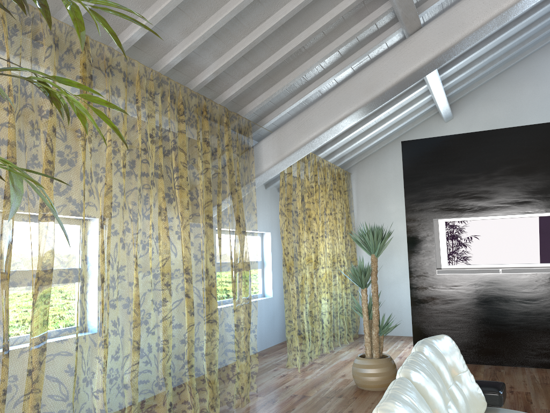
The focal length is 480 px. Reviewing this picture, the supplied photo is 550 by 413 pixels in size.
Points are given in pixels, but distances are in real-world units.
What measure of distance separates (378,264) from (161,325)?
354cm

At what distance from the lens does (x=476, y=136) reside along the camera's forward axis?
5.46m

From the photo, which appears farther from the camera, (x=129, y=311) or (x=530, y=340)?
(x=129, y=311)

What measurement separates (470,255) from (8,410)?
6249 millimetres

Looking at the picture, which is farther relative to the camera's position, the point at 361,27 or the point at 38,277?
the point at 38,277

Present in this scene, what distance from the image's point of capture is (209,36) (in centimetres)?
342

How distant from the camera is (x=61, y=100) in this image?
1045 mm

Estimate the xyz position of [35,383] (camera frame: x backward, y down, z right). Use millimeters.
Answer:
(-10232, 3790, -5140)

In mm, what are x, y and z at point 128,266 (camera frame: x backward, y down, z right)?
(-7515, 945, -2309)

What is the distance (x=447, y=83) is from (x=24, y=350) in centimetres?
679

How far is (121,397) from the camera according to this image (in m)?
6.99

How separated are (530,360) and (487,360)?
42cm

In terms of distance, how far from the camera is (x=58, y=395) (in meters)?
6.51

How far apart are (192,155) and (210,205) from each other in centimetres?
390

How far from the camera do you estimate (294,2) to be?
140 inches

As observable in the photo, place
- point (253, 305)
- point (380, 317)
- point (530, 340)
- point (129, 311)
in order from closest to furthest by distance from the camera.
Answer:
1. point (530, 340)
2. point (129, 311)
3. point (380, 317)
4. point (253, 305)

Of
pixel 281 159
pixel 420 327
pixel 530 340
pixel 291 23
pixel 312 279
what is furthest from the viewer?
pixel 312 279

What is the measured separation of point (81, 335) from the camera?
17.4 ft

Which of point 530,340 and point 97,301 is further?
point 97,301

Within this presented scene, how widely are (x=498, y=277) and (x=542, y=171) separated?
1237mm

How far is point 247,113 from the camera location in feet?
15.3

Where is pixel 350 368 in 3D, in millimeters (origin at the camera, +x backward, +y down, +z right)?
(-5245, 1783, 831)

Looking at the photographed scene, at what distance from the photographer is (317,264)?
1473 cm
